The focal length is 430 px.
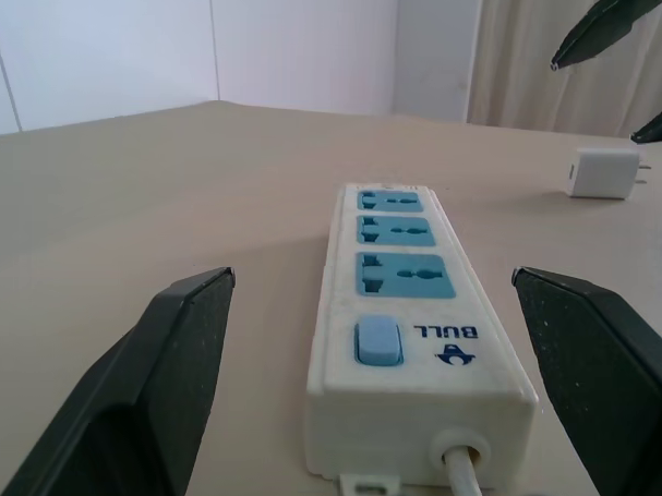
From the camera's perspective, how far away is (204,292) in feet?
0.278

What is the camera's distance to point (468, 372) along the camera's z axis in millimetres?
111

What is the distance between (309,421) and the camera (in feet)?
0.365

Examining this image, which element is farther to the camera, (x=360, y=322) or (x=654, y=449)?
(x=360, y=322)

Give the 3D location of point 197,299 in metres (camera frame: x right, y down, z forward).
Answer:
(-0.025, 0.010, 0.081)

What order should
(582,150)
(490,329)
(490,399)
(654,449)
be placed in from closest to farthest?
1. (654,449)
2. (490,399)
3. (490,329)
4. (582,150)

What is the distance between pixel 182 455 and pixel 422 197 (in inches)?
7.69

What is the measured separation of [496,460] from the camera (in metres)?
0.112

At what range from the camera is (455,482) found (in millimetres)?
106

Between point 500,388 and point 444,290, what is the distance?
4.6 centimetres

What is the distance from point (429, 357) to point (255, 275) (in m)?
0.137

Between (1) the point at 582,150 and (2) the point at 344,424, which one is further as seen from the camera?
(1) the point at 582,150

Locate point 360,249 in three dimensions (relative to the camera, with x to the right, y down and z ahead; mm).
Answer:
(12, 0, 178)

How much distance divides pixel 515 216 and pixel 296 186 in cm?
17.8

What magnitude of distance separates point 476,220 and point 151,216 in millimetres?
233

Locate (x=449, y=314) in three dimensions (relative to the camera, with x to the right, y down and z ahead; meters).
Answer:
(0.037, 0.021, 0.134)

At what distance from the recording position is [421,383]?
0.108m

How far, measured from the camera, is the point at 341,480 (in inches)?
4.68

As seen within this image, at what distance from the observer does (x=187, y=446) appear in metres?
0.073

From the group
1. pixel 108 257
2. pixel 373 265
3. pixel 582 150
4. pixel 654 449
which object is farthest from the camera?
pixel 582 150

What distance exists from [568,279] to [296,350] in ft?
0.383

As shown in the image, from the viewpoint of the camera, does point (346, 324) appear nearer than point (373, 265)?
Yes

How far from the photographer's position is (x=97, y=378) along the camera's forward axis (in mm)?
62
